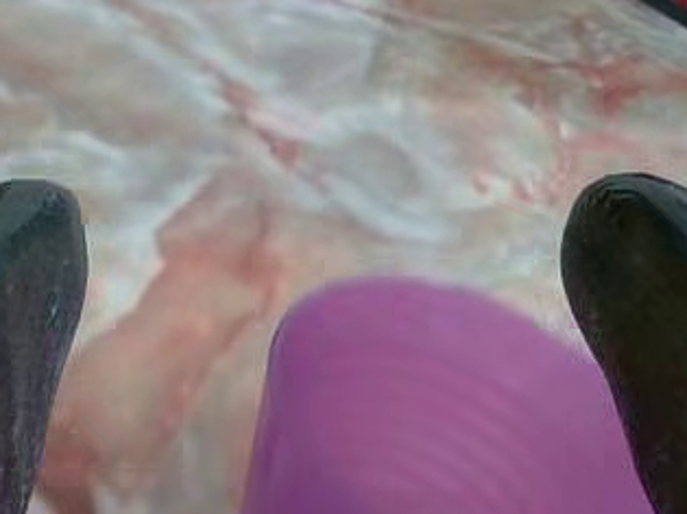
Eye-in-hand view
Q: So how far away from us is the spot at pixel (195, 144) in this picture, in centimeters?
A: around 40.4 centimeters
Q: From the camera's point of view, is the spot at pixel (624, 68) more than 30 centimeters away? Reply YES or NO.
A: YES
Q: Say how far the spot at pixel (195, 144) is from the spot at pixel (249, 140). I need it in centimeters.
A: around 3.0 centimeters
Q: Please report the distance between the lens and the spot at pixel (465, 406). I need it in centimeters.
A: around 20.5 centimeters
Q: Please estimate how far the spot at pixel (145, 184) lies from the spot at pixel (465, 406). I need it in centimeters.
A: around 20.1 centimeters
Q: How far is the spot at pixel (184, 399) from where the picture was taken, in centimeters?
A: around 26.9 centimeters
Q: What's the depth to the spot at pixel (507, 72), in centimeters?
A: around 62.0 centimeters
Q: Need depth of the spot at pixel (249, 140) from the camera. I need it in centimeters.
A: around 42.2 centimeters
